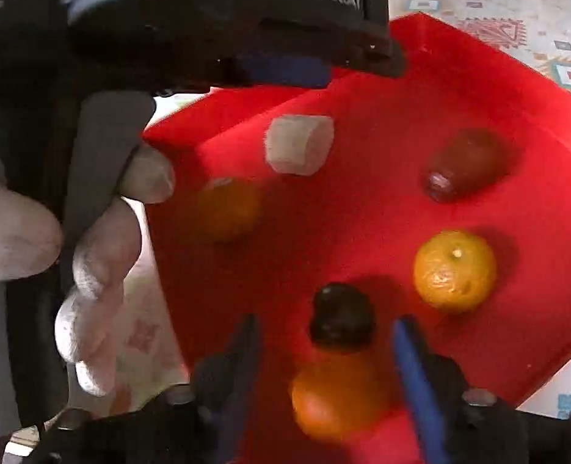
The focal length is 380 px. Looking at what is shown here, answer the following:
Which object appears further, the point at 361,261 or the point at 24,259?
the point at 361,261

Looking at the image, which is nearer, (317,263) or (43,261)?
(43,261)

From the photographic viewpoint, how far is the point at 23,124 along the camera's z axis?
6.9cm

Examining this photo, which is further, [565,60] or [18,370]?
[565,60]

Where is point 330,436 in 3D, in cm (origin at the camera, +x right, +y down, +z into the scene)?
(1.3, 6.7, 10.9)

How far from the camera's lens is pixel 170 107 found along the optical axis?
1.002 ft

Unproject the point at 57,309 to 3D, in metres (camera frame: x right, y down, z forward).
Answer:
(-0.066, 0.022, 0.091)

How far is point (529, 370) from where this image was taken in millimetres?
117

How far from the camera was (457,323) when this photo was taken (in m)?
0.138

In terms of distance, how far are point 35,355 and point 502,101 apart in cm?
27.1

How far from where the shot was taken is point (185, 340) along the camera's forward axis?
139mm

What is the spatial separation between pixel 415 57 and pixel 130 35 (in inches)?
9.80

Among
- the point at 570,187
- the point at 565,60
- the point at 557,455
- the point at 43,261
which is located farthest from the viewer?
the point at 565,60

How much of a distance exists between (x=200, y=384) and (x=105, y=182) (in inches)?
2.32

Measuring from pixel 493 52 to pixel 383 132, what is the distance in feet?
0.303

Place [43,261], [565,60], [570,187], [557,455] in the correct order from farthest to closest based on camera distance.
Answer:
1. [565,60]
2. [570,187]
3. [43,261]
4. [557,455]

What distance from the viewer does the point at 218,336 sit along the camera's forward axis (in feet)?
0.535

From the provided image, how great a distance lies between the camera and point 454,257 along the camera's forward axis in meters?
0.126

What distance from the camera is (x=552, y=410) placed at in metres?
0.106

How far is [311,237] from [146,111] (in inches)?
4.17

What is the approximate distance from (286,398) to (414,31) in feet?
0.868

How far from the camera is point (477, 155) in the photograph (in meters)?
0.159

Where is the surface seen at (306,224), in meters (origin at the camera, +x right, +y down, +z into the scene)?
(0.010, -0.003, 0.187)
